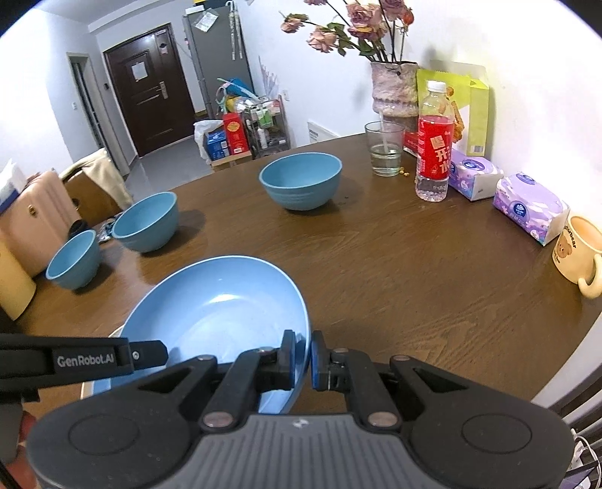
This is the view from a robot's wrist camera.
Input: What depth would a depth sensor at the camera report for the spot at (x=530, y=378), in cm?
Output: Estimated at 22.8 cm.
Input: Which sits further from the lens, the spot at (x=152, y=267) or the spot at (x=268, y=152)?
Output: The spot at (x=268, y=152), by depth.
Input: Tell me how far into the scene the spot at (x=140, y=280) sits, measured from the camera. (in cm)
Output: I'd estimate 45.9 cm.
Input: dist the spot at (x=152, y=267) to the spot at (x=239, y=419), in cm?
Output: roughly 50.3 cm
Input: Please report the distance between the lens and the spot at (x=378, y=297). (in cm)
Output: About 35.6 cm from the camera.
Input: Depth-wise, which is further back, the spot at (x=457, y=120) or the spot at (x=239, y=419)?
Output: the spot at (x=457, y=120)
